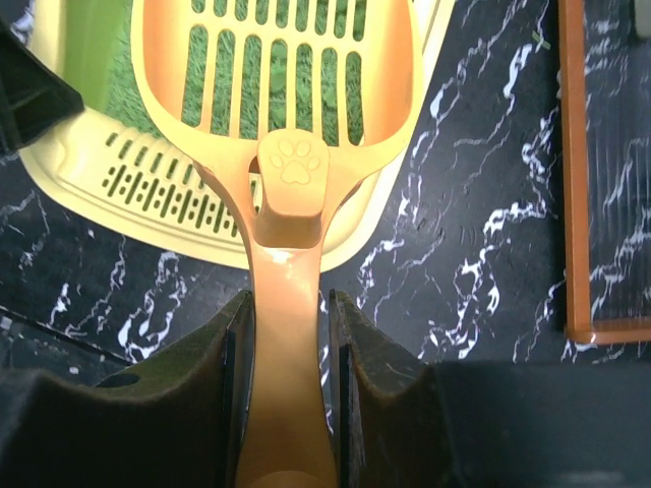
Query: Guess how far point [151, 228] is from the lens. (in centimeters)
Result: 31.3 centimeters
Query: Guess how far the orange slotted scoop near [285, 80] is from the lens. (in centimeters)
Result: 16.7 centimeters
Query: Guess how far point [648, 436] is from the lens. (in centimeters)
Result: 3.1 centimeters
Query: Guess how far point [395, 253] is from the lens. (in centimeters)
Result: 42.3 centimeters
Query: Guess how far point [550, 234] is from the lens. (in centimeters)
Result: 43.5 centimeters
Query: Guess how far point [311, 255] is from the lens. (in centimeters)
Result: 13.0 centimeters
